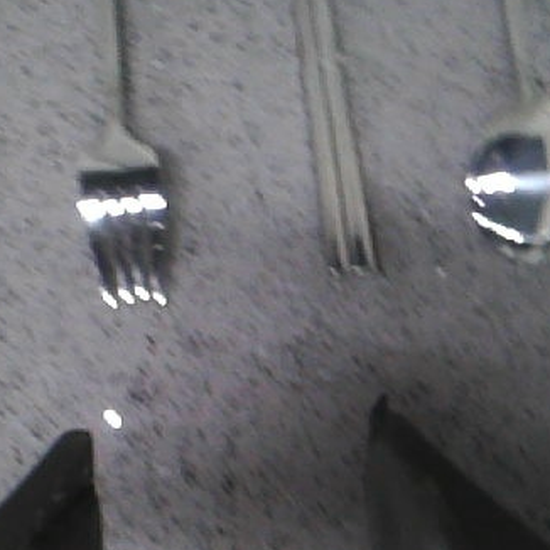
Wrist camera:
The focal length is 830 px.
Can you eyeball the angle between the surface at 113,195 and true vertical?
90°
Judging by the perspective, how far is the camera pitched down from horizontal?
77°
